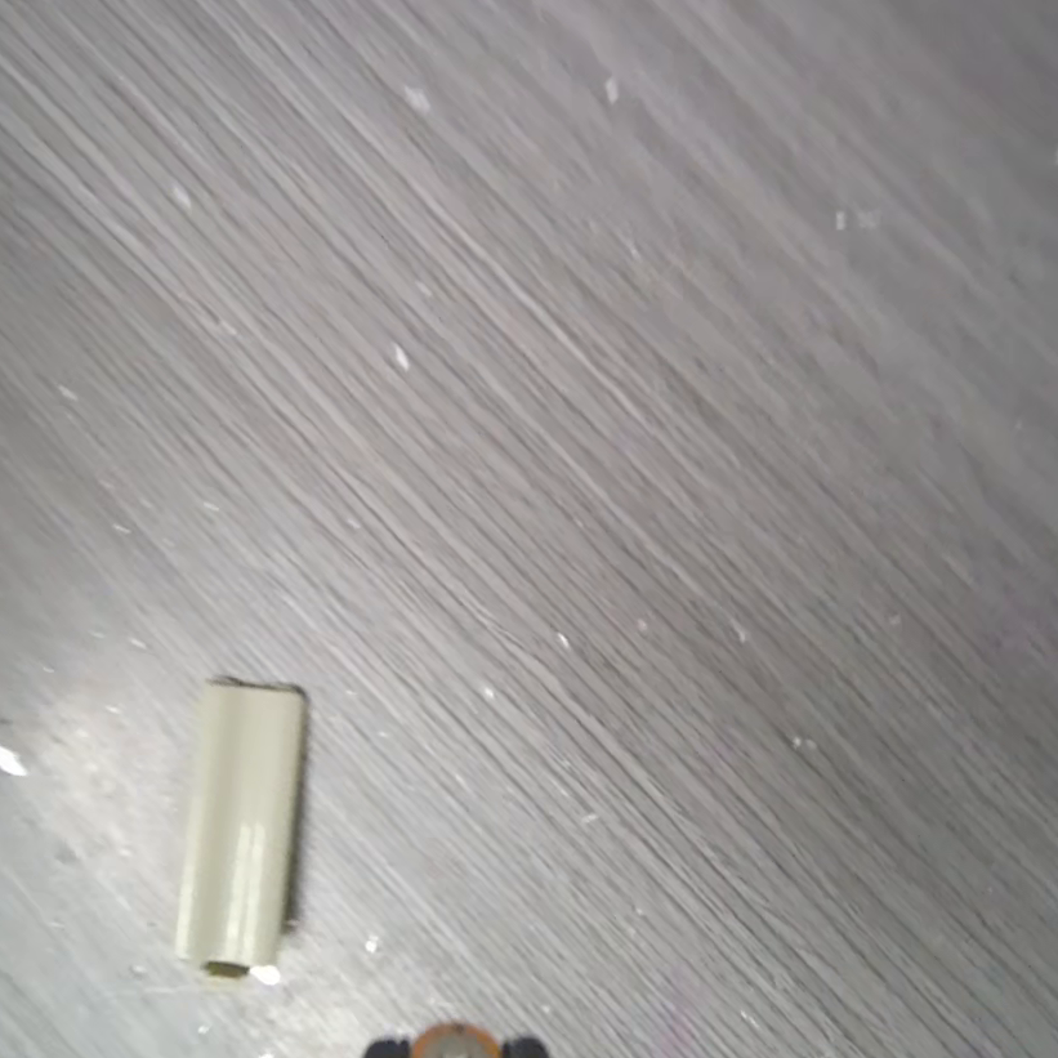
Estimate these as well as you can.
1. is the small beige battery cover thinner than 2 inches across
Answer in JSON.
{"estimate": true}
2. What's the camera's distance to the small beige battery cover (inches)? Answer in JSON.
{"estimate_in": 7.5}
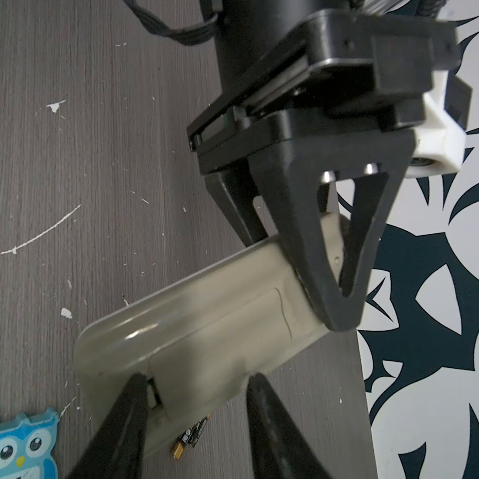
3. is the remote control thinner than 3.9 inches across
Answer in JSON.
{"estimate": true}
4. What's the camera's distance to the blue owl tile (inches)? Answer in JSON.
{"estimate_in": 8.5}
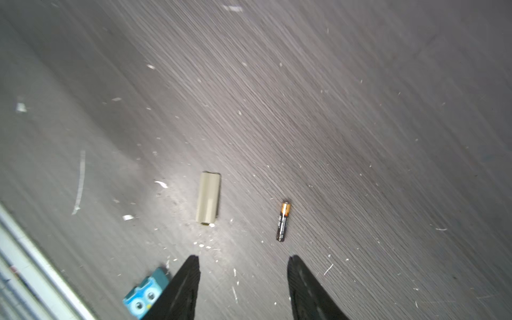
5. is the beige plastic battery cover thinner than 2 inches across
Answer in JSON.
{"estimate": true}
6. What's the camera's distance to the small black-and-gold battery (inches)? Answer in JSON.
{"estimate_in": 8.2}
